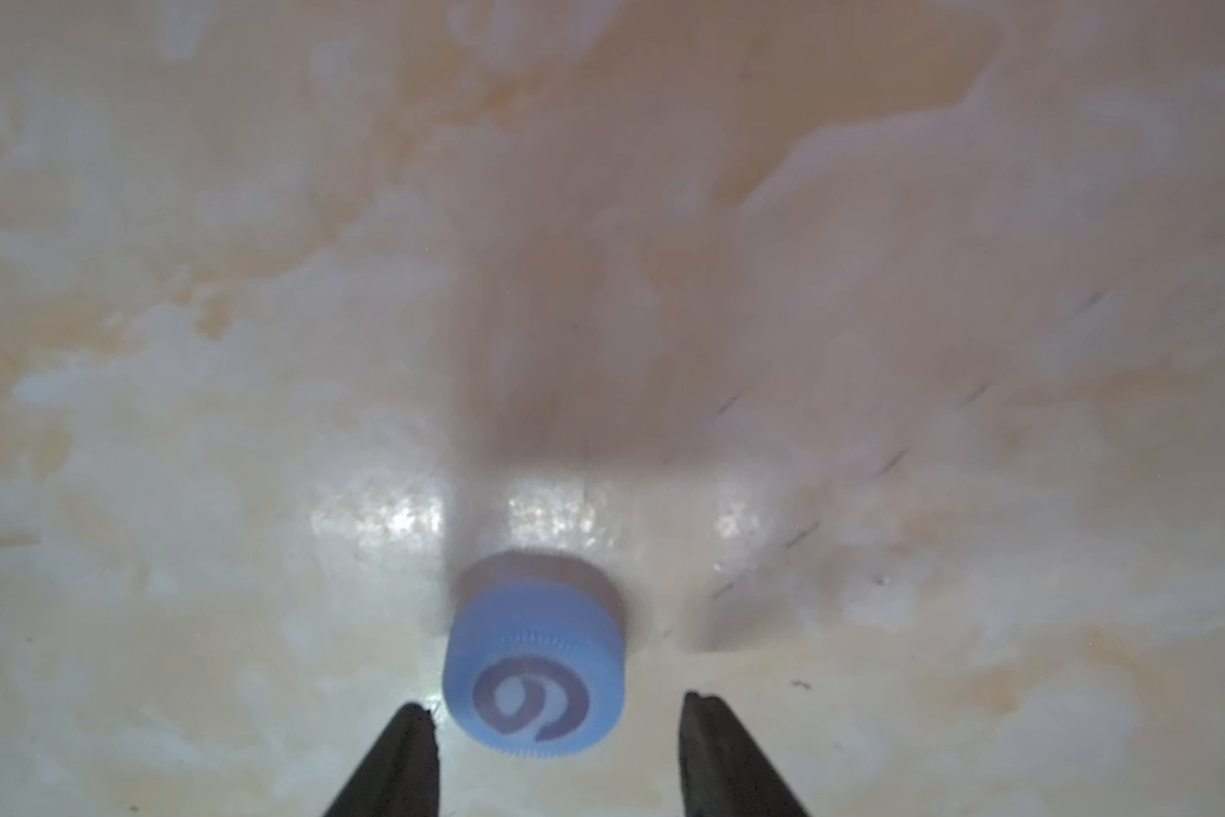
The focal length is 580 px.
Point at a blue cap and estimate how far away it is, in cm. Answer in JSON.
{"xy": [536, 645], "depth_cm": 9.0}
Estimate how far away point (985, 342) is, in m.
0.077
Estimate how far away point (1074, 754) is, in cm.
10.9
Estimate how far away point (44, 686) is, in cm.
11.7
